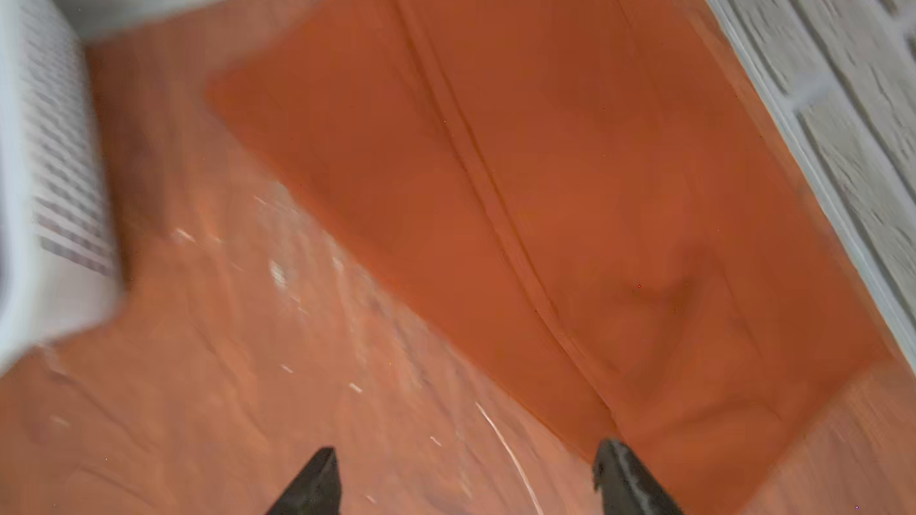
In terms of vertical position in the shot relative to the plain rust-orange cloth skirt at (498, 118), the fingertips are further down.
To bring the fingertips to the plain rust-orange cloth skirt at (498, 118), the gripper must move 0.009 meters right, 0.015 meters up and 0.244 meters forward.
